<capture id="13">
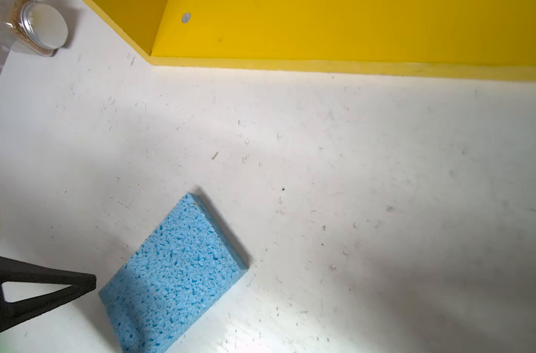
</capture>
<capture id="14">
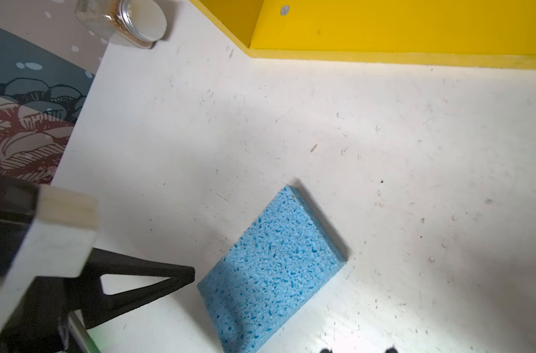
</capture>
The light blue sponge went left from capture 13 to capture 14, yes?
no
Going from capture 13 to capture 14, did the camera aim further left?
yes
